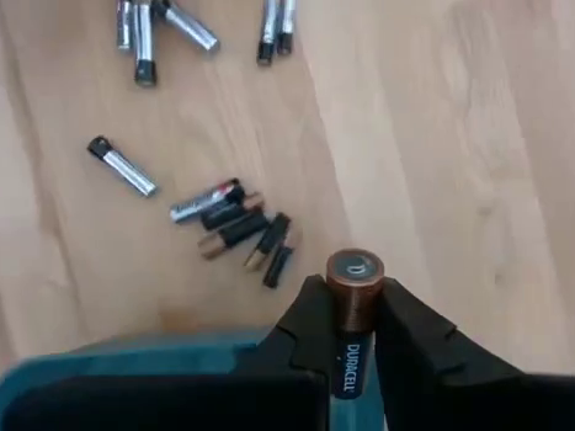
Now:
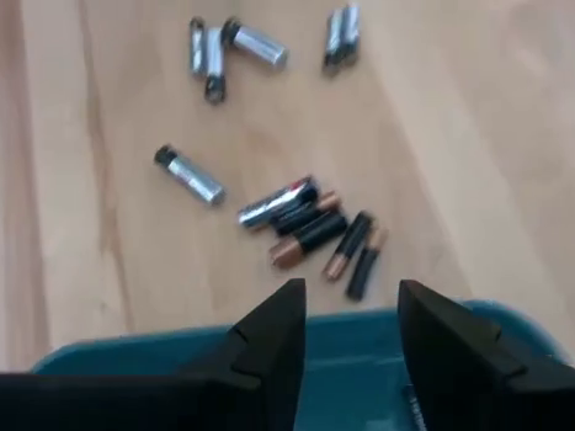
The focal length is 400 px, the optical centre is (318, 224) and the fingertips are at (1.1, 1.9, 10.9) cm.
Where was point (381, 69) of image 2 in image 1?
[312, 63]
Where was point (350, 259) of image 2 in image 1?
[268, 255]
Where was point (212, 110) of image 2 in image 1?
[143, 94]
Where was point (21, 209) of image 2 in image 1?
out of view
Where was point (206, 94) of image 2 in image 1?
[136, 80]
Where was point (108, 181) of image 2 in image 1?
[40, 161]
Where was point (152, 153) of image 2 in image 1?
[84, 142]
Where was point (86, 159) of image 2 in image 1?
[12, 131]
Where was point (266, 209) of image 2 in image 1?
[197, 209]
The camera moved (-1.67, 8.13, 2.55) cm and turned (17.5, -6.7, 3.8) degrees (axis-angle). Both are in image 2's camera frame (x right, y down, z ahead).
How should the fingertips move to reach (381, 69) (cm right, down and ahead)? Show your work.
Same point in image 1: (312, 63)
Lens distortion: small
Without the rotation = (312, 63) rotated by (-17.5, 6.7, -3.8) degrees = (352, 192)
Parallax in y = 192 - 69 = 123 px
Pixels from centre = 192 - 224 = -32 px
Depth = (focal length × move down - pixels from centre × move ahead) / parallax = (400 × 8.13 - (-32) × 2.55) / 123 = (3252 - (-81.6)) / 123 = 3333.6 / 123 = 27.1 cm
Right of the camera = (x - centre x) × depth / focal length = (381 - 318) × 27.1 / 400 = 4.3 cm
Down from the camera = (y - centre y) × depth / focal length = (69 - 224) × 27.1 / 400 = -10.5 cm
Offset = (right, down, depth) - fingertips = (4.3, -10.5, 27.1) - (1.1, 1.9, 10.9) = (3.2, -12.4, 16.2) cm
Between the fingers? no
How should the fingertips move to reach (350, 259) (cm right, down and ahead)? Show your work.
Same point in image 1: (268, 255)
Lens distortion: small
Without the rotation = (268, 255) rotated by (-17.5, 6.7, -3.8) degrees = (320, 386)
Parallax in y = 386 - 259 = 127 px
Pixels from centre = 386 - 224 = 162 px
Depth = (focal length × move down - pixels from centre × move ahead) / parallax = (400 × 8.13 - 162 × 2.55) / 127 = (3252 - 413.1) / 127 = 2838.9 / 127 = 22.4 cm
Right of the camera = (x - centre x) × depth / focal length = (350 - 318) × 22.4 / 400 = 1.8 cm
Down from the camera = (y - centre y) × depth / focal length = (259 - 224) × 22.4 / 400 = 2.0 cm
Offset = (right, down, depth) - fingertips = (1.8, 2.0, 22.4) - (1.1, 1.9, 10.9) = (0.7, 0.1, 11.5) cm
Between the fingers? no
